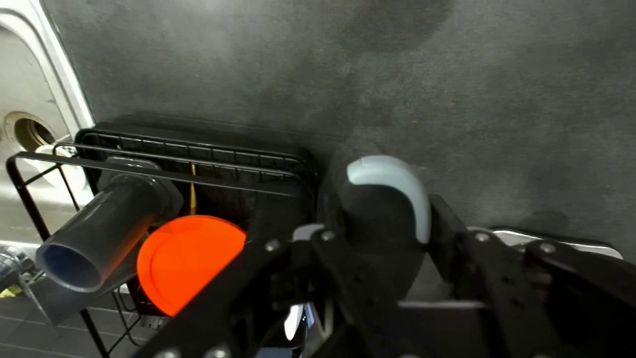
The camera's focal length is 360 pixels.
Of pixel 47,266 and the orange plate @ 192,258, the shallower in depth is pixel 47,266.
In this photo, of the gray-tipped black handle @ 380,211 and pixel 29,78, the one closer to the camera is the gray-tipped black handle @ 380,211.
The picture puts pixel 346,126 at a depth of 40 cm.
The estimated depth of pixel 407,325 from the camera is 8 cm.
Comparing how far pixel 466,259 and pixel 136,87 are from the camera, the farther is pixel 136,87.
